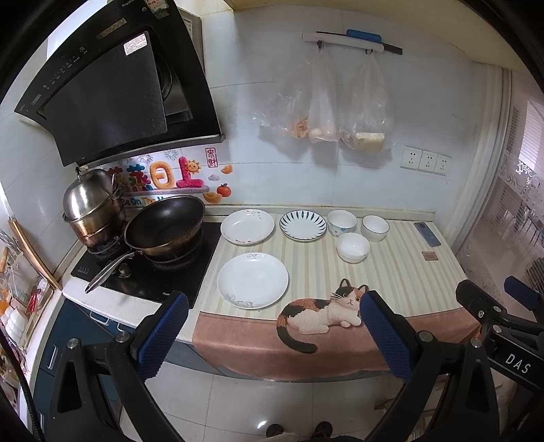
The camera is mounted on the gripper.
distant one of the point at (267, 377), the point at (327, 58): The point at (267, 377)
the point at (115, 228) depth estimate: 70 cm
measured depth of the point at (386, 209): 83 cm
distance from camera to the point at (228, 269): 66 cm
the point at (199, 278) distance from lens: 64 cm
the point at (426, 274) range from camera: 60 cm
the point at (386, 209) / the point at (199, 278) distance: 81 cm
